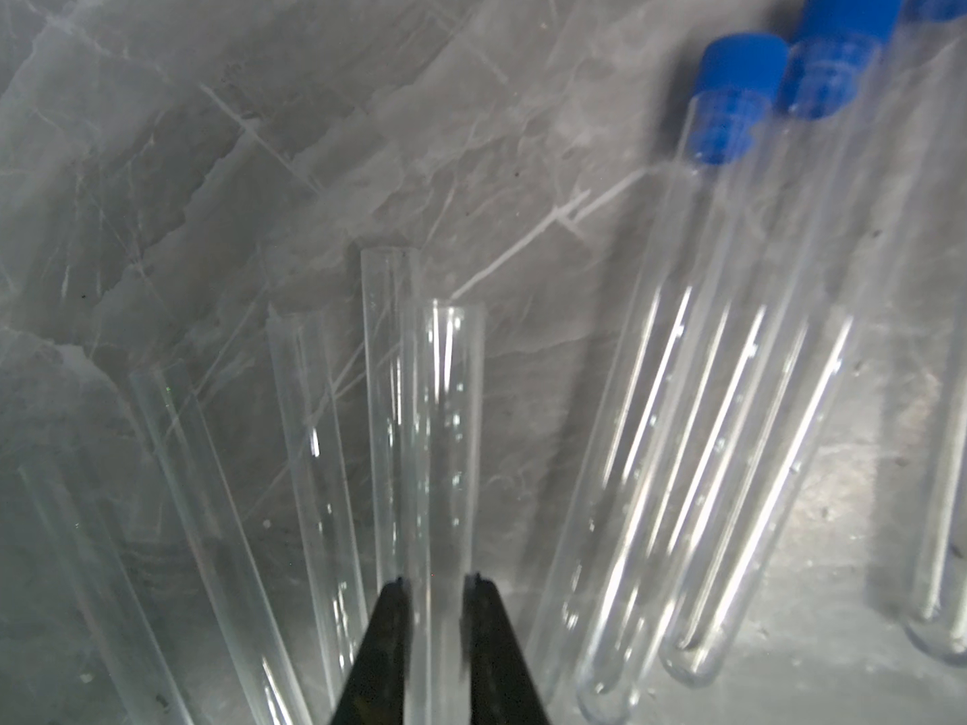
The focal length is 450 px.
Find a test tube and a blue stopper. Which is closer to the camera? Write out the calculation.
Test tube: at (299, 357), depth ~ 13.4 cm
Blue stopper: at (745, 60), depth ~ 8.9 cm
Comparison: 8.9 < 13.4
Closer to the camera: blue stopper
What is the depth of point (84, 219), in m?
0.152
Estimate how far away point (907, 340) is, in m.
0.095
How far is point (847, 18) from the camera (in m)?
0.085
